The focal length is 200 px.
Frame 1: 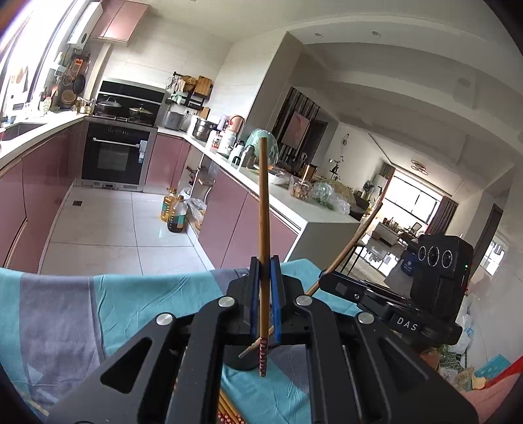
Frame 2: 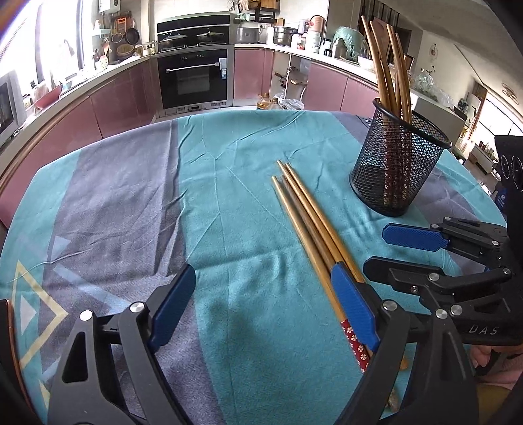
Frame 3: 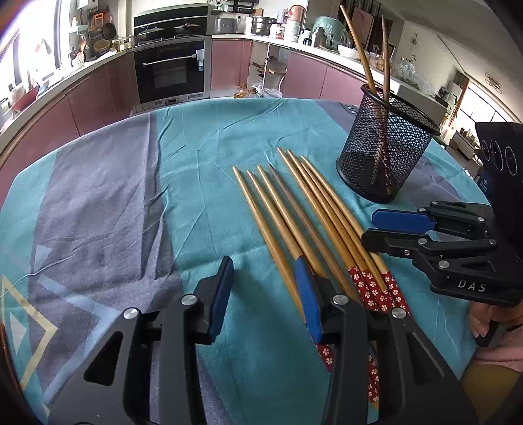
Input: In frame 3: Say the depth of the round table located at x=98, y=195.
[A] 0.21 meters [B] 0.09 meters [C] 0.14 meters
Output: [C]
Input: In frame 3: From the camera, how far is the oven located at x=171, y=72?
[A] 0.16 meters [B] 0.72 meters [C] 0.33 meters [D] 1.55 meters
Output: [D]
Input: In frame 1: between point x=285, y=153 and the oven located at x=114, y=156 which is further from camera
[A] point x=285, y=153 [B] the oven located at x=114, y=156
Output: [A]
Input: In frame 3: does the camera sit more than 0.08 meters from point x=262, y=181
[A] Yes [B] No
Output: [A]
